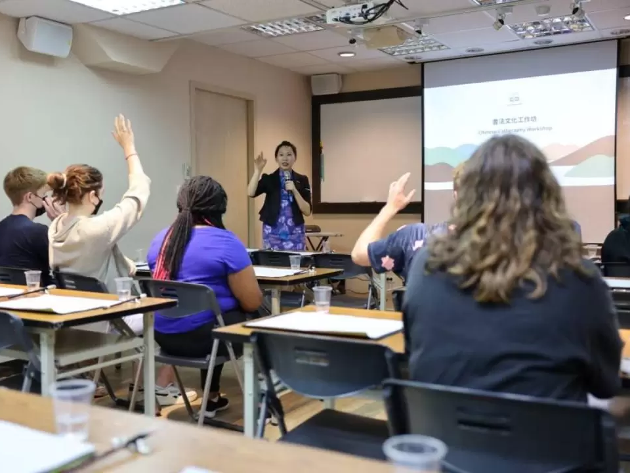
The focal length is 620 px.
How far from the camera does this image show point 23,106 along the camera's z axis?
480 cm

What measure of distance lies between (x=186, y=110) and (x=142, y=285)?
3.49m

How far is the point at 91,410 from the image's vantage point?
3.96ft

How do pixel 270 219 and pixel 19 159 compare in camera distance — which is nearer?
pixel 19 159

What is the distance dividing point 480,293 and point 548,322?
14cm

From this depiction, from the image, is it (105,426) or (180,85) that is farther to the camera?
(180,85)

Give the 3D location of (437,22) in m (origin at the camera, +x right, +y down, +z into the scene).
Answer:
(1.09, -1.90, 5.56)

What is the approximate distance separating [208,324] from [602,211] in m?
4.94

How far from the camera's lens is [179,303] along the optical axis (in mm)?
2883

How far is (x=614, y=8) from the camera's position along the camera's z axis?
526 cm

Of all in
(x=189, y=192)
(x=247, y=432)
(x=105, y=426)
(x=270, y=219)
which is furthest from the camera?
(x=270, y=219)

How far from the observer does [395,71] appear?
7.59 metres

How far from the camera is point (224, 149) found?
6.85m

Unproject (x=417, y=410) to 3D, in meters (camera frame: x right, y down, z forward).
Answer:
(0.21, 0.36, 1.30)

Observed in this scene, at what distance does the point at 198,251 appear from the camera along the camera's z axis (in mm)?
2970

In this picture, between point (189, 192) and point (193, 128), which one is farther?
point (193, 128)

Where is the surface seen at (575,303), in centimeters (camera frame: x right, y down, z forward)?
(52, 13, 126)

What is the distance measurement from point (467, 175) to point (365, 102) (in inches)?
258

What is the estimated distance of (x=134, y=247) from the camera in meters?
5.67

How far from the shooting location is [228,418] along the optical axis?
335cm

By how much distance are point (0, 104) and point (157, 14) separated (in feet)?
4.51

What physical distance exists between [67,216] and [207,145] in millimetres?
3457

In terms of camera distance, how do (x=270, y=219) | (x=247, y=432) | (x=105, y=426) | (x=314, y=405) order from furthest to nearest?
(x=270, y=219) > (x=314, y=405) > (x=247, y=432) > (x=105, y=426)
